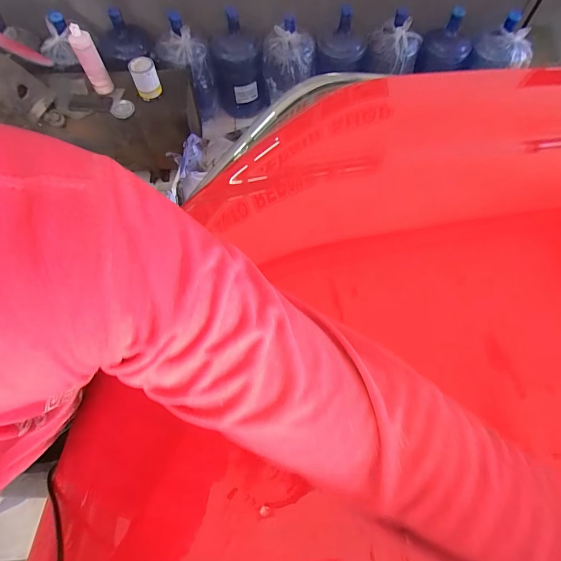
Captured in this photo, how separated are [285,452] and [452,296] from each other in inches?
63.15

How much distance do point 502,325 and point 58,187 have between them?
5.994 feet

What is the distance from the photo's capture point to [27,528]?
1.15 meters

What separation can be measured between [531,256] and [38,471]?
2.39 m

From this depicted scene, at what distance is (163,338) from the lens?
0.17 metres

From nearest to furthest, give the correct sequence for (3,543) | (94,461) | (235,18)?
(94,461) → (3,543) → (235,18)

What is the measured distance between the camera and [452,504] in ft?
0.68

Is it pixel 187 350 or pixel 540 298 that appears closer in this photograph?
pixel 187 350

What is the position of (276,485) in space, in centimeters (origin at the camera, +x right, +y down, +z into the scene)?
(-0.7, 36.0, 59.5)

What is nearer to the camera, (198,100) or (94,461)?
(94,461)

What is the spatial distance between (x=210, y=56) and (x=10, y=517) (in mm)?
1975

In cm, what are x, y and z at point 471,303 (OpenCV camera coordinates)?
(89.0, 10.9, 158.0)

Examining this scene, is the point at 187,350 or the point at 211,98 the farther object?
the point at 211,98

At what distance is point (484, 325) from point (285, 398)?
1.65 metres

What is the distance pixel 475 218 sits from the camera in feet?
5.49

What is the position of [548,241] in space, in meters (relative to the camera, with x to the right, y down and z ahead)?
(1.597, -0.234, 2.026)

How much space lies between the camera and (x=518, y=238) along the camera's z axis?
75.93 inches

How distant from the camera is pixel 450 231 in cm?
160.6

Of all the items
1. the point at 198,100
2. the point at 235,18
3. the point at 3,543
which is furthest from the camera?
the point at 198,100

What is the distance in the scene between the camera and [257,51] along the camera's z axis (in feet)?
5.11

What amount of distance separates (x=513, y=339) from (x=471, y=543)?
5.544ft

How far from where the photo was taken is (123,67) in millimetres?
1448

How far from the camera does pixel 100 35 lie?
1.61 m
